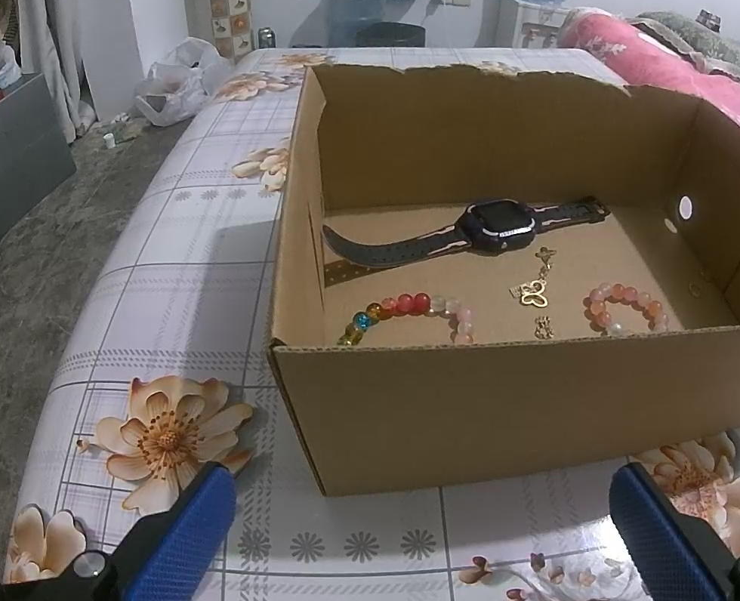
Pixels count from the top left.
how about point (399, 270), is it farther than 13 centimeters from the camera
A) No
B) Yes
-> B)
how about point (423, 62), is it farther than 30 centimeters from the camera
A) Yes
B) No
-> A)
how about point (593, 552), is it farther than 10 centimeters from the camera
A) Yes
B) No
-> A)
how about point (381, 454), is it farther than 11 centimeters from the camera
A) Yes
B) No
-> A)
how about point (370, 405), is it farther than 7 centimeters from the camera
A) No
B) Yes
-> B)
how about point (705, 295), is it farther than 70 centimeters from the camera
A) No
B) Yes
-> A)
